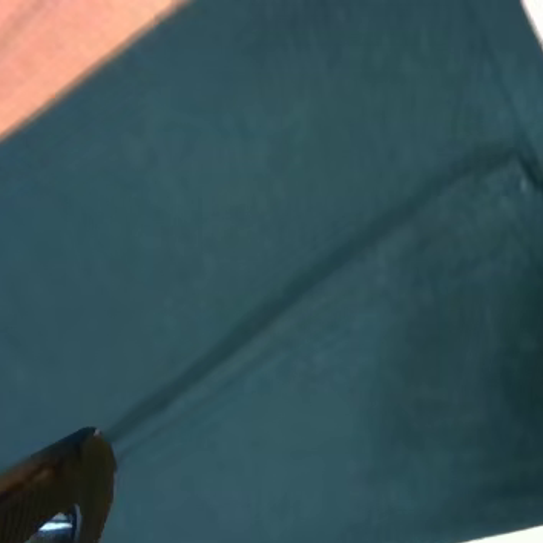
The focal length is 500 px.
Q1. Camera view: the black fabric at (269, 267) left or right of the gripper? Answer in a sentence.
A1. Relative to the end effector, the black fabric at (269, 267) falls on the left.

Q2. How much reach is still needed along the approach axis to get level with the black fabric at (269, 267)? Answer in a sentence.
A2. The fingertips would draw even with the black fabric at (269, 267) after a forward move of 18 cm.

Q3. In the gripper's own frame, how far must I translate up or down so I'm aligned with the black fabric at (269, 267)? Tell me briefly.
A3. It's 4 cm down in the gripper's frame.

